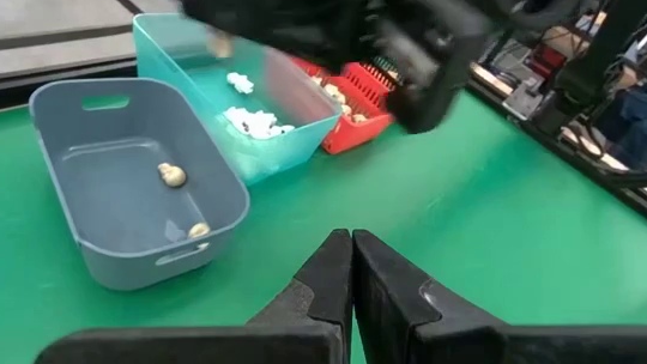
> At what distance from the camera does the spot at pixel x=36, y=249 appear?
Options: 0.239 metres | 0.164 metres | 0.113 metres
0.239 metres
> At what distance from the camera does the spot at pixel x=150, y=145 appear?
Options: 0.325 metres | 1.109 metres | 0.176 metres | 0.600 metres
0.325 metres
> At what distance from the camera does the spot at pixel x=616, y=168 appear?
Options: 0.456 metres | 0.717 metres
0.717 metres
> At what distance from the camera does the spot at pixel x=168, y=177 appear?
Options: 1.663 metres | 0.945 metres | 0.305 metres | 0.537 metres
0.305 metres
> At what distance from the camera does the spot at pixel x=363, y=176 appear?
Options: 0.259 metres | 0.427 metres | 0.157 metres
0.427 metres
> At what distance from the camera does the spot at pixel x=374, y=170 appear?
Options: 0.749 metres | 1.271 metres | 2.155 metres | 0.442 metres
0.442 metres
